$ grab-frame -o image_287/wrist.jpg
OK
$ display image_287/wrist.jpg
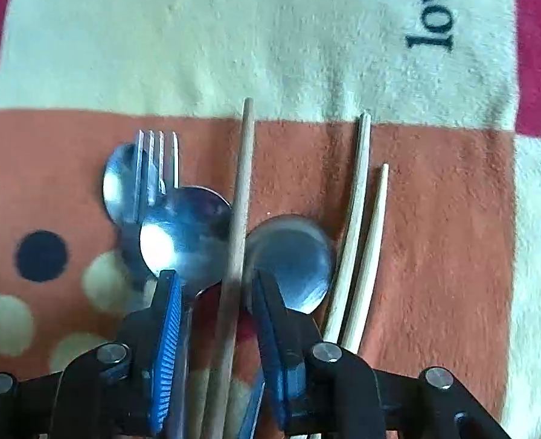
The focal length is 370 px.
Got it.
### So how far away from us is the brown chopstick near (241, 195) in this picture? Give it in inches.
5.8 in

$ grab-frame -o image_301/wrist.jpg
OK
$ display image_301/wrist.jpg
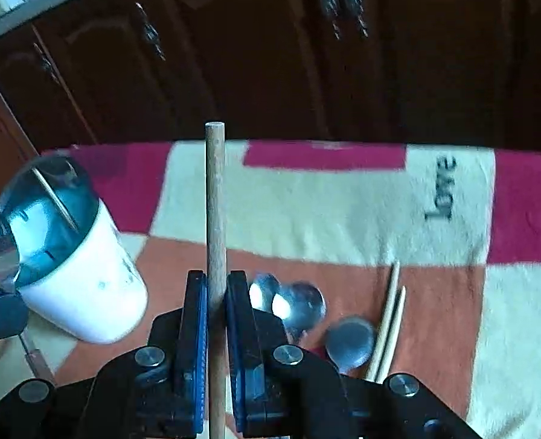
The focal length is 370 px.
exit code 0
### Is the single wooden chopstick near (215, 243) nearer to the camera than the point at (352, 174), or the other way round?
the single wooden chopstick near (215, 243)

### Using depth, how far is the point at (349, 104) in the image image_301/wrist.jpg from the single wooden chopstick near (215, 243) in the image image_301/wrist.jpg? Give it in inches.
27.0 in

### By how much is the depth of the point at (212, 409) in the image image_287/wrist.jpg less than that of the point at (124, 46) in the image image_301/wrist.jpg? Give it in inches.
25.5 in

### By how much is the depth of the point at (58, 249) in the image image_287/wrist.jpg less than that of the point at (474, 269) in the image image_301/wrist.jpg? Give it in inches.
4.5 in

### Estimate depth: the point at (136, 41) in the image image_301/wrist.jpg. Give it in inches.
29.4 in

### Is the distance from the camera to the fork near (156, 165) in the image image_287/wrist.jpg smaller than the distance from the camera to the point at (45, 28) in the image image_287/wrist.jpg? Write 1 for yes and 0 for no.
1

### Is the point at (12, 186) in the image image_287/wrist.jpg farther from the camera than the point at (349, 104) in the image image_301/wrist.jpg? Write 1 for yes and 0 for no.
0

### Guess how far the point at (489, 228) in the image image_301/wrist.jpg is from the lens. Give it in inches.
10.9 in

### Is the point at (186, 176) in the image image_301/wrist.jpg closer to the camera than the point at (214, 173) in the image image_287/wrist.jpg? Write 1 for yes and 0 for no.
0

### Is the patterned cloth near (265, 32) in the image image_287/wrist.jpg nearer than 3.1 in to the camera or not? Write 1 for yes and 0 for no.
0

